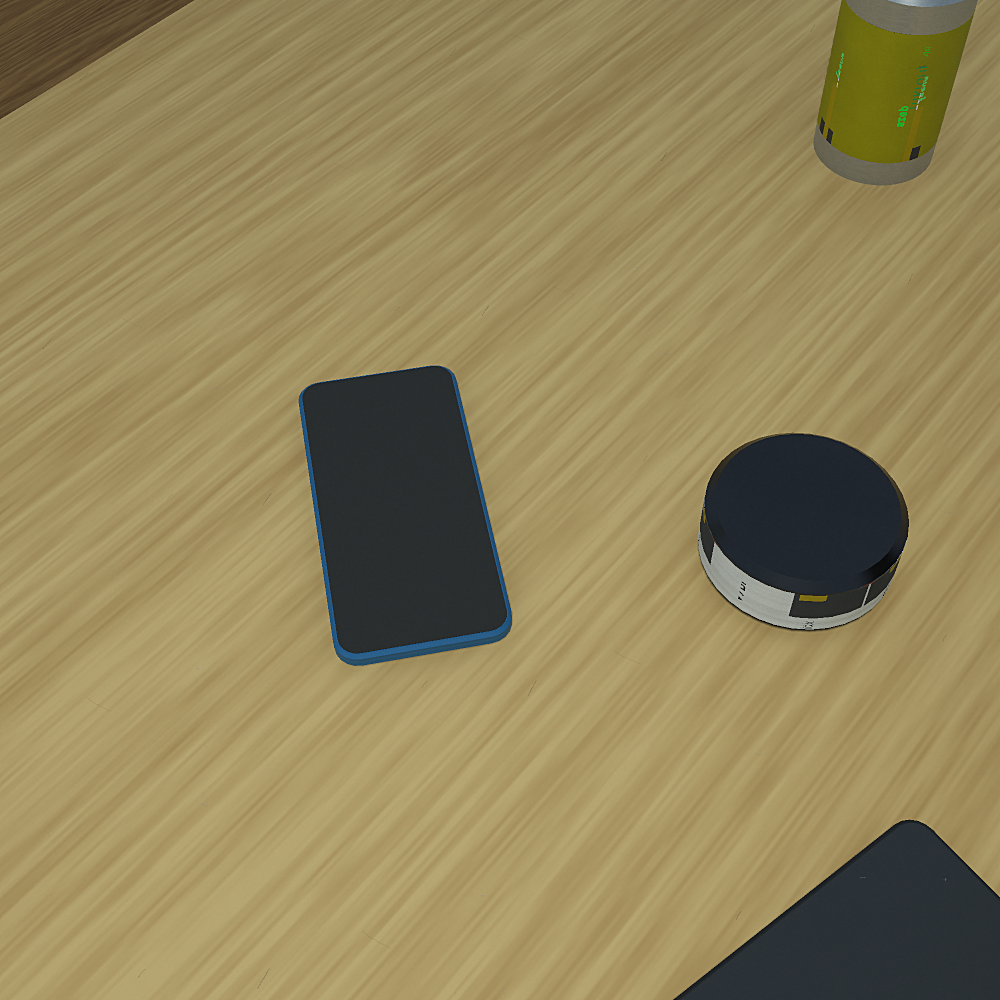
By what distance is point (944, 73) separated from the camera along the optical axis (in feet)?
2.346

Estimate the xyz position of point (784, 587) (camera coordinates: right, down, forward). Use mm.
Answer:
(114, 35, 569)

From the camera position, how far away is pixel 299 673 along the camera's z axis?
1.915ft

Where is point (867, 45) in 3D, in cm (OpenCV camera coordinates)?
(18.3, -22.7, 70.6)

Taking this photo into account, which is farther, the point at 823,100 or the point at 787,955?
the point at 823,100

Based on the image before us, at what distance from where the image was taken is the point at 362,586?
60.0 centimetres

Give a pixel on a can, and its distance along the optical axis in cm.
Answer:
(802, 531), 58.2 cm

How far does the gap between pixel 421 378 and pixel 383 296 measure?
68 millimetres

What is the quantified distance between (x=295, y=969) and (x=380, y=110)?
0.494 m

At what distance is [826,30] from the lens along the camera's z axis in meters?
0.851

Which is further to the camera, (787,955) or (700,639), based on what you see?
(700,639)

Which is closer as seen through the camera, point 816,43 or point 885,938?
point 885,938

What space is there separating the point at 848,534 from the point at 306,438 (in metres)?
0.246

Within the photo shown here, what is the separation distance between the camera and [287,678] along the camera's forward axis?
58.2 centimetres

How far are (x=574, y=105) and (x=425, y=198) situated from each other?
115 mm

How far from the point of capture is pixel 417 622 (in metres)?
0.588

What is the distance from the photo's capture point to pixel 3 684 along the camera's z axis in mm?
582

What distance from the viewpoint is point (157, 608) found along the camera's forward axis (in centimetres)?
60.4
